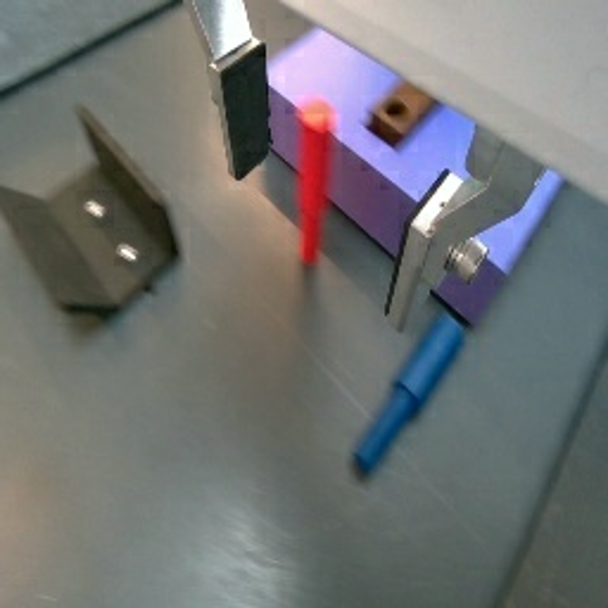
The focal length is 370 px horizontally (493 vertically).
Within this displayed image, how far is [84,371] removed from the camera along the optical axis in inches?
10.03

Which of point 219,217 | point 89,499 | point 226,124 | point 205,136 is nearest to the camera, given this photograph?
point 226,124

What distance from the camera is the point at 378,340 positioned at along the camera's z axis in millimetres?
269

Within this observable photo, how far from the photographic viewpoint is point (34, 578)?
0.663ft

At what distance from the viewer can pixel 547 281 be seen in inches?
11.61

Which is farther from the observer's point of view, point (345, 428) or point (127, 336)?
point (127, 336)

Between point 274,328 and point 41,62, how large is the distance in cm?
35.7

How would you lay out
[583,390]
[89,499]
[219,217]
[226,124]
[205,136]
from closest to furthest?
1. [226,124]
2. [89,499]
3. [583,390]
4. [219,217]
5. [205,136]

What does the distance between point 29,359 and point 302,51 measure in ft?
0.948

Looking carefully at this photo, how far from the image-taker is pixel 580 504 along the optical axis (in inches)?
7.99

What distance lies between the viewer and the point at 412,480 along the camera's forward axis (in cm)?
22.8

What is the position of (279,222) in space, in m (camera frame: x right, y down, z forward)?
(-0.016, -0.052, 0.317)

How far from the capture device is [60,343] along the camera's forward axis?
264 mm

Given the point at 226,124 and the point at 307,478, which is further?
the point at 307,478

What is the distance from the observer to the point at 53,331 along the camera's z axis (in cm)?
26.8

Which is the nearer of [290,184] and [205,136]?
[290,184]

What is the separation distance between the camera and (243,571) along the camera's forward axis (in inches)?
8.07

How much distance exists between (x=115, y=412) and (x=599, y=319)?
1.167 ft

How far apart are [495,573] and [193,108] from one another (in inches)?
15.29

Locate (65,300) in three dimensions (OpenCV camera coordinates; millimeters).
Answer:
(-149, -2, 237)

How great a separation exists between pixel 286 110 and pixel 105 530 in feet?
0.860

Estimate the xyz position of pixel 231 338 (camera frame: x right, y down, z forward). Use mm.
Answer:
(-48, 19, 268)

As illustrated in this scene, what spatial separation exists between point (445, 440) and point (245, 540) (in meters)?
0.133
